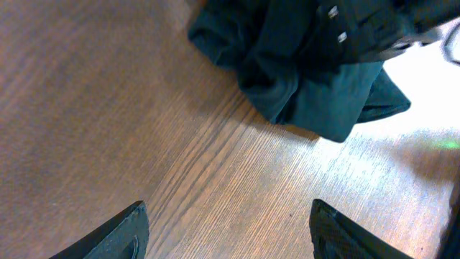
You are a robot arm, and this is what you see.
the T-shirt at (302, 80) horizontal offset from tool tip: 6.7 cm right
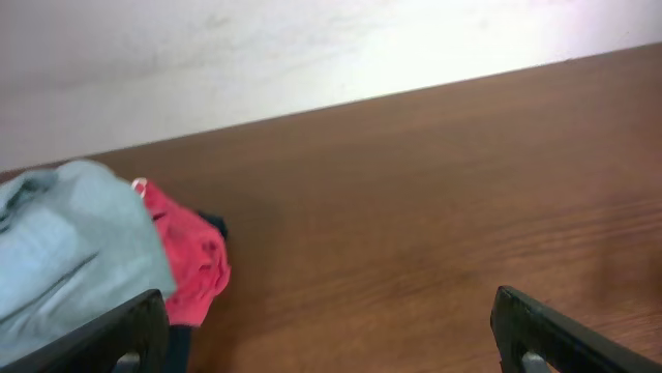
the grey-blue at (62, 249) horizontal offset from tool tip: 13.8 cm left
